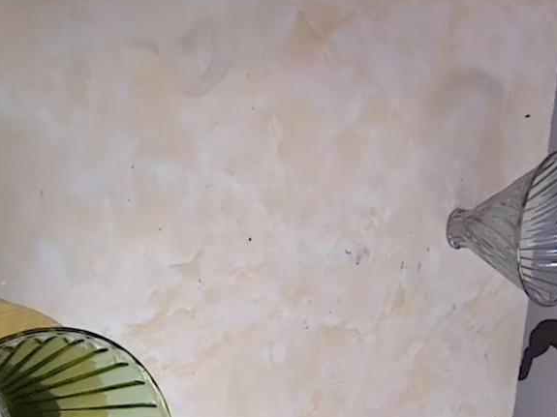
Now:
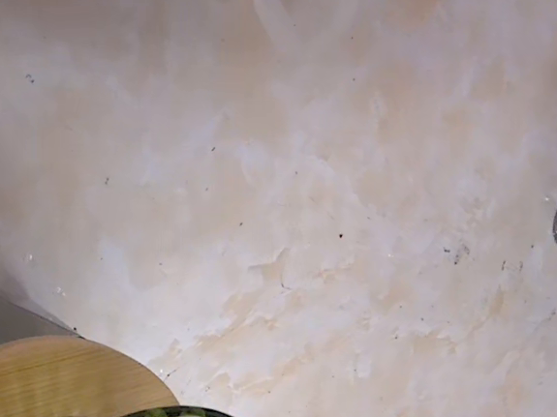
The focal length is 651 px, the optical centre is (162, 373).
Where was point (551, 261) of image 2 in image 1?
[447, 263]
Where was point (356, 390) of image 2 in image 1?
[273, 373]
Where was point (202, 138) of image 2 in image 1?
[122, 158]
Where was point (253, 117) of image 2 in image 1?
[165, 140]
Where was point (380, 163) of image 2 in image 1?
[281, 177]
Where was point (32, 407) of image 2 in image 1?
out of view
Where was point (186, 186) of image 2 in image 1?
[110, 197]
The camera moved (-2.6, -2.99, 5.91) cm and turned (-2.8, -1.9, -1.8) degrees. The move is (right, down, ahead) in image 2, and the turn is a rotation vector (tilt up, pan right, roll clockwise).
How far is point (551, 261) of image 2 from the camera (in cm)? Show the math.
Match in image 1: (447, 263)
Lens distortion: small, but non-square pixels can throw off triangulation
Depth by eye ≈ 49.2 cm
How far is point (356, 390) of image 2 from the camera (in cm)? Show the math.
Match in image 1: (273, 373)
Lens distortion: small
Corrected for the turn = (273, 373) rotated by (2.8, 1.9, 1.8) degrees = (296, 345)
Shift in x = 296 − 356 = -60 px
Pixels from centre = 296 − 162 = 134 px
Depth = (focal length × move right − pixels from centre × move ahead) ÷ shift = (651 × (-2.6) − 134 × 5.91) ÷ (-60) = (-1692.6 − 791.94) ÷ (-60) = -2484.54 ÷ (-60) = 41.4 cm
